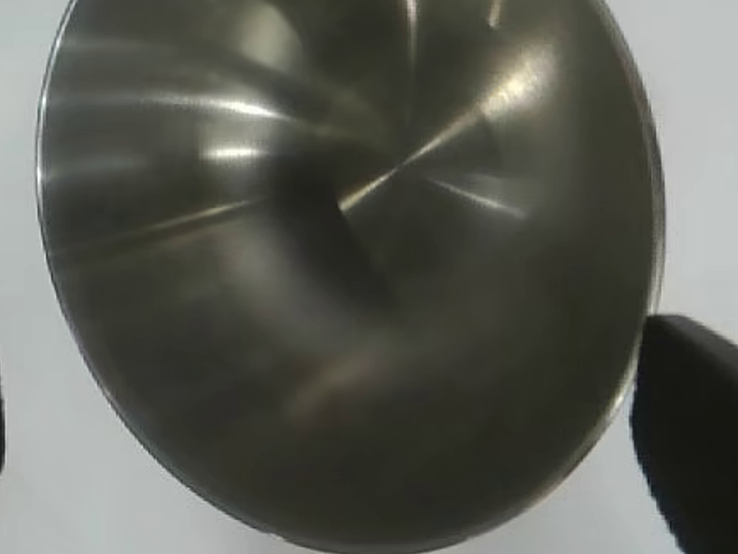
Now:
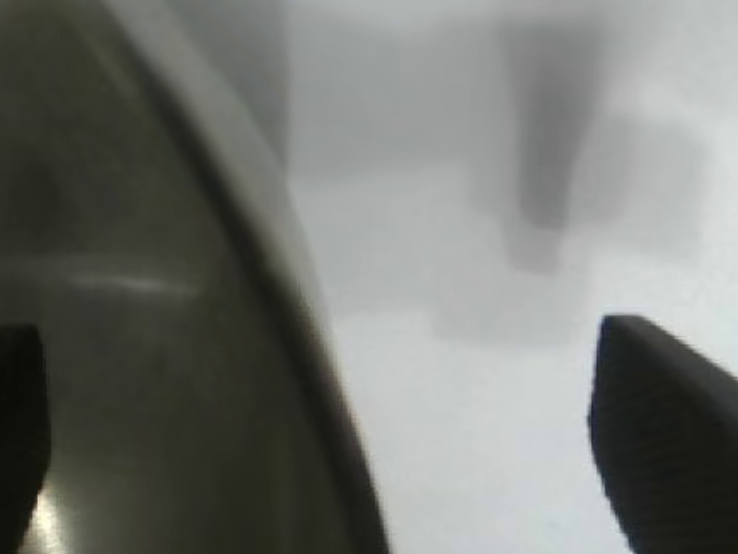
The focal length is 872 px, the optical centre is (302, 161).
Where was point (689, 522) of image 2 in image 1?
on the gripper
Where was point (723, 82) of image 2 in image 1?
out of view
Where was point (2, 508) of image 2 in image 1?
on the gripper
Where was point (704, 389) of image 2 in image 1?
on the gripper
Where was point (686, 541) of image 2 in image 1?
on the gripper
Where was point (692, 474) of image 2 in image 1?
on the gripper
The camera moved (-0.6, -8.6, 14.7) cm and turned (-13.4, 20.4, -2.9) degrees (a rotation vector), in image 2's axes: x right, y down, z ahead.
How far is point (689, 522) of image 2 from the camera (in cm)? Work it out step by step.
Same point in image 1: it moves with the camera, so can't triangulate
Depth by eye ≈ 9.6 cm
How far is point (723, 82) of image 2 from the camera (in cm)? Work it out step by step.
Same point in image 1: out of view, so can't triangulate
Depth by eye ≈ 15.6 cm
